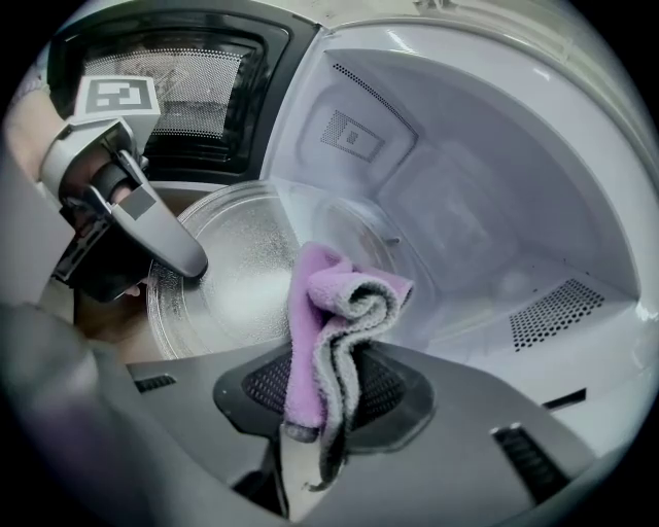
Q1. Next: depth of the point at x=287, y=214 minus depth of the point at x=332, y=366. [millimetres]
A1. ~97 mm.

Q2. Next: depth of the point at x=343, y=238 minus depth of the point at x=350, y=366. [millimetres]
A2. ~127 mm.

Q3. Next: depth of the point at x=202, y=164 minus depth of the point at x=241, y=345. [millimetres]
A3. ~53 mm.

